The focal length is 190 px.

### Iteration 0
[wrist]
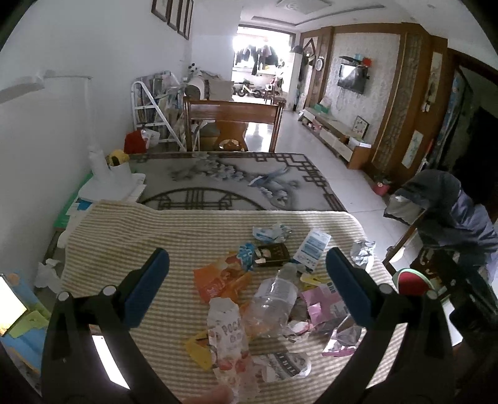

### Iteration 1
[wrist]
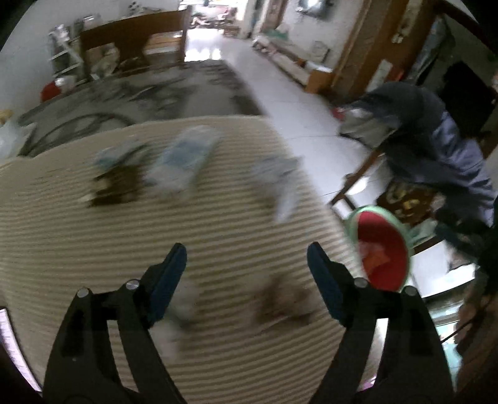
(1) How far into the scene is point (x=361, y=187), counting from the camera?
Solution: 67.7 cm
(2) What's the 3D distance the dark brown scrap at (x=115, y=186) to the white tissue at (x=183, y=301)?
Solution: 16.5 cm
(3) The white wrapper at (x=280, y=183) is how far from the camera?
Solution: 22.7 cm
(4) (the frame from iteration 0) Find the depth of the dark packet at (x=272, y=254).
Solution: 37.0 cm
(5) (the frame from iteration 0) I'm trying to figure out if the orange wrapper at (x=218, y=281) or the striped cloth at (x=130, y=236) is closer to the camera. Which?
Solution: the orange wrapper
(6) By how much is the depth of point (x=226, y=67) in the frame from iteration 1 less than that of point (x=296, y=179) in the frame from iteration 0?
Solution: 15.1 cm
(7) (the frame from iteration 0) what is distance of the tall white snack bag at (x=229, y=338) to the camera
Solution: 17.9 cm
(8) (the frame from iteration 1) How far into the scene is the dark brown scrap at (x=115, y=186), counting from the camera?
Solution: 20.5 cm
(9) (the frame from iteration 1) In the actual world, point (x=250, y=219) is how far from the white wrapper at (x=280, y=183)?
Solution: 6.0 cm
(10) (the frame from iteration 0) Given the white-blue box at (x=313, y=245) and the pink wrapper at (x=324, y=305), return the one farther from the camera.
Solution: the white-blue box
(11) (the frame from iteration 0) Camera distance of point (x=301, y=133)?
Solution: 331.5 cm
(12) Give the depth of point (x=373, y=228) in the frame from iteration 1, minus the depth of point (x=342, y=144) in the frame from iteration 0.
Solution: -206.7 cm
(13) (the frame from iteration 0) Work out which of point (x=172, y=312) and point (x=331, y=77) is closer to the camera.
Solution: point (x=172, y=312)
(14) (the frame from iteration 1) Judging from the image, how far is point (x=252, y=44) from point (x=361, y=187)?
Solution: 402.3 cm
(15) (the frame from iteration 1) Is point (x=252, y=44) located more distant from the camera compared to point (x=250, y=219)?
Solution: yes
